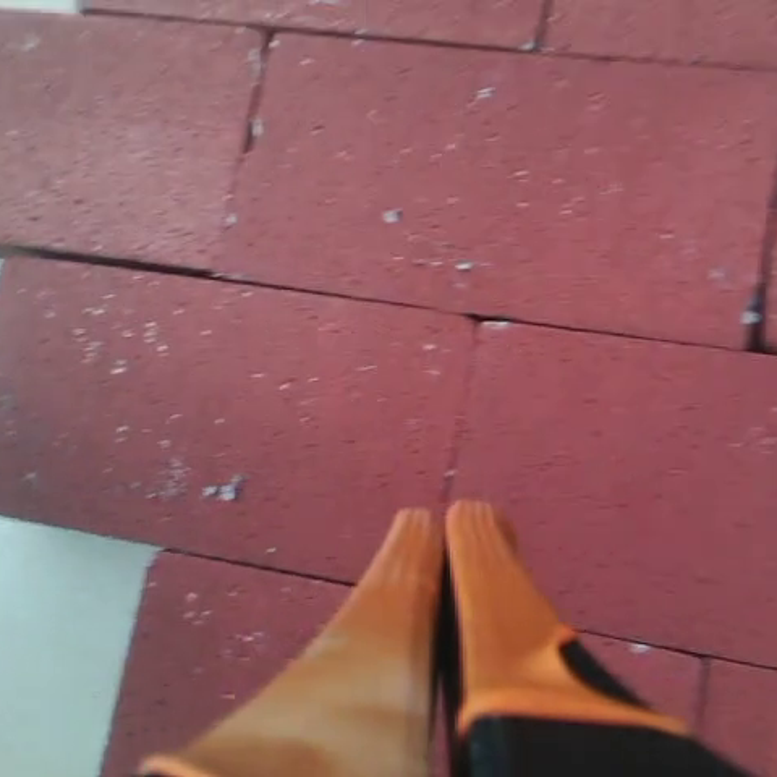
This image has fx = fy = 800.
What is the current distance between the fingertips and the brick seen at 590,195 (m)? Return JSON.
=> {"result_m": 0.255}
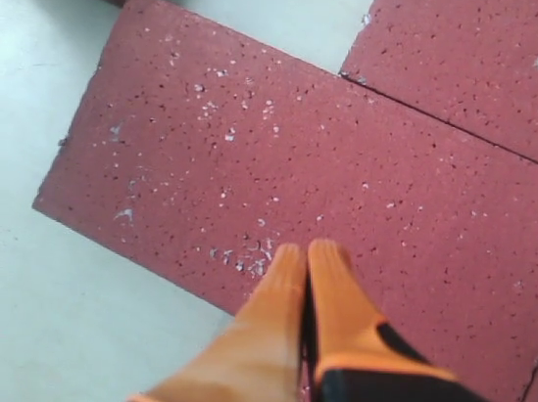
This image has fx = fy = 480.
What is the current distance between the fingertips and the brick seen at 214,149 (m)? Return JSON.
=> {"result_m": 0.120}
